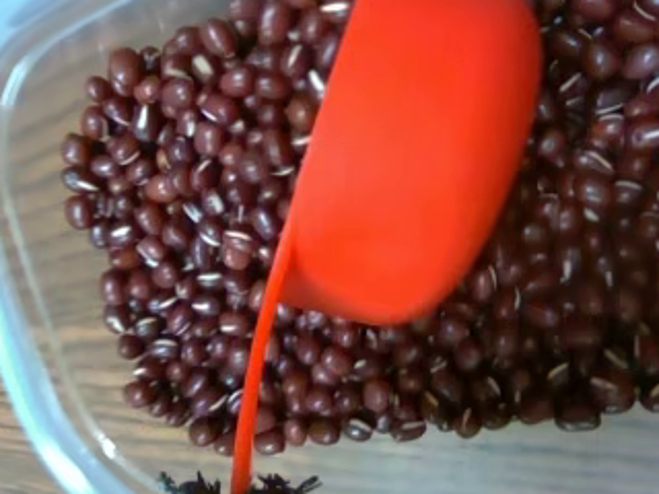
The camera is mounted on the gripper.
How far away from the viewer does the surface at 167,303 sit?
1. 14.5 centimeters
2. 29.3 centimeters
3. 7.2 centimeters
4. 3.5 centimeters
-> 1
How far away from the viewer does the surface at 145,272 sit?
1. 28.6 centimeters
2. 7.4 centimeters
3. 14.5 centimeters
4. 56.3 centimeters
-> 3
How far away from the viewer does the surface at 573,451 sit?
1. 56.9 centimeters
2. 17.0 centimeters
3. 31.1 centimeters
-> 2
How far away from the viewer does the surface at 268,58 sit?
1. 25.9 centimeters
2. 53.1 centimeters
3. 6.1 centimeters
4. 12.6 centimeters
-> 4
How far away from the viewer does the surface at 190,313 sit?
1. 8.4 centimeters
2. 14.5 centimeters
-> 2
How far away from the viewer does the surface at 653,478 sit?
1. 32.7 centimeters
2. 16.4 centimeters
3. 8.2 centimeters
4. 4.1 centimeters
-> 2
